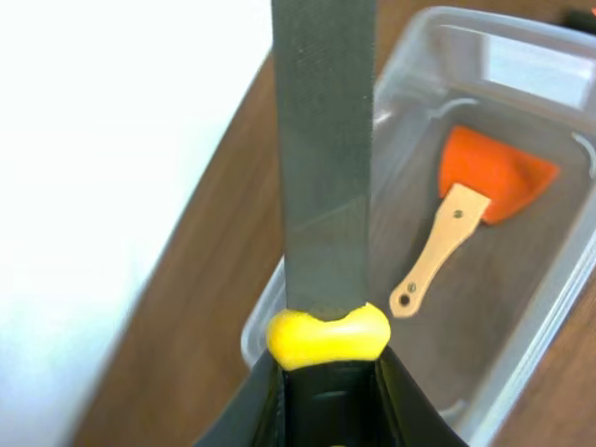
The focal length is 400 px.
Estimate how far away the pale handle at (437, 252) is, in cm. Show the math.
Actual size: about 12.8 cm
Edge pixels: (402, 317), (472, 190)
Apparent size = sqrt((472 - 402)^2 + (317 - 190)^2) = 145 px
Distance = focal length * actual size / apparent size = 400 * 12.8 / 145 = 35.3 cm
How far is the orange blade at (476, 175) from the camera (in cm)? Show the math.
Actual size: about 8.5 cm
Edge pixels: (442, 161), (534, 199)
Apparent size = sqrt((534 - 442)^2 + (199 - 161)^2) = 100 px
Distance = focal length * actual size / apparent size = 400 * 8.5 / 100 = 34.0 cm
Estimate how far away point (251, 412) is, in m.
0.063
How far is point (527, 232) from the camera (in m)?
0.346
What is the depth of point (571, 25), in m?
0.357
